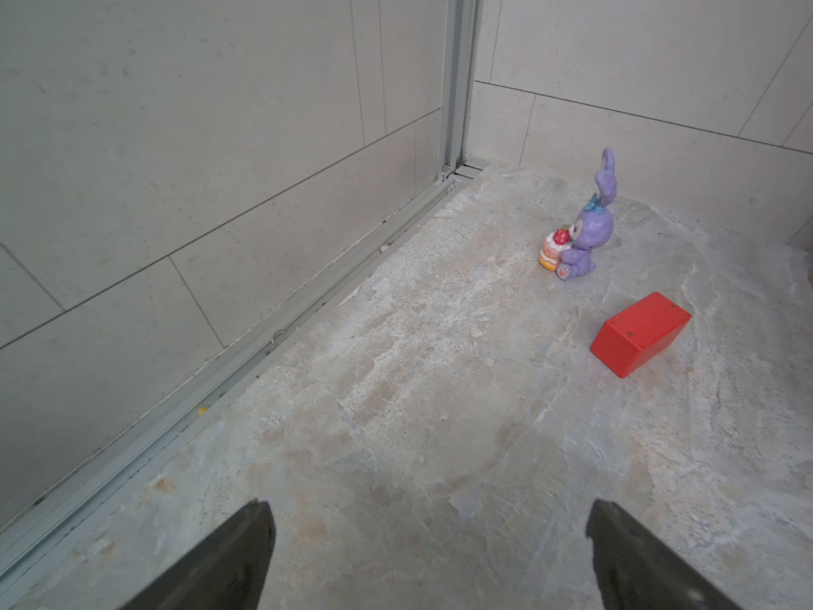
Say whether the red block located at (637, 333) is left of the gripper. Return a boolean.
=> false
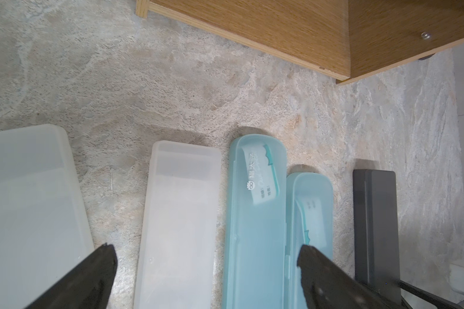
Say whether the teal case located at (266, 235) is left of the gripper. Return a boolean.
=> false
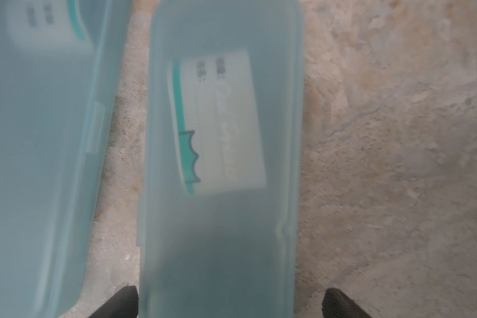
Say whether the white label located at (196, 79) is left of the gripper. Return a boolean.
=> true
